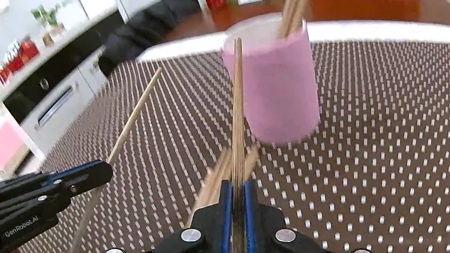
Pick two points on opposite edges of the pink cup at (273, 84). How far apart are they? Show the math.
Real span: about 13.4 cm
Edges: (258, 16), (287, 142)
Span in pixels = sqrt((287 - 258)^2 + (142 - 16)^2) = 129 px
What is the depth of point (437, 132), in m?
0.193
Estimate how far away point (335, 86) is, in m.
0.296
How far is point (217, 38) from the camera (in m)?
0.539
